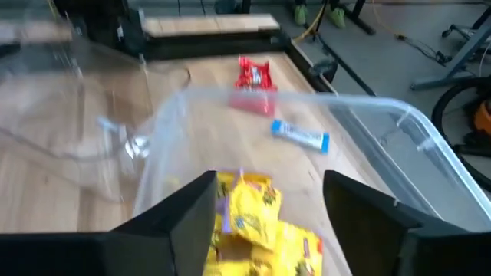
Query: If we only count the gripper's forward direction, how far is the red packet at (253, 77) from the fingertips?
Result: 391 millimeters
Query: How far is the red packet at (253, 77) laterally from where the fingertips are?
Result: Left: 6 millimeters
